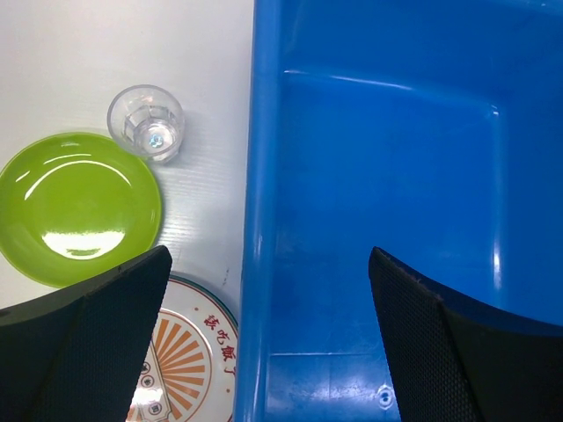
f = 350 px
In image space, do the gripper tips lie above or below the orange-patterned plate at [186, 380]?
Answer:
above
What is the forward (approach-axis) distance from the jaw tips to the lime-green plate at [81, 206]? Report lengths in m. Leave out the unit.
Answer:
0.139
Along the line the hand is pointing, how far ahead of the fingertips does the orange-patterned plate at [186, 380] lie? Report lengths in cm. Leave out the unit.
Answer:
0.9
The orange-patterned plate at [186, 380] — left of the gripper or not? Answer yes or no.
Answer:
yes
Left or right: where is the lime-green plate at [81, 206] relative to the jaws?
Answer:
left
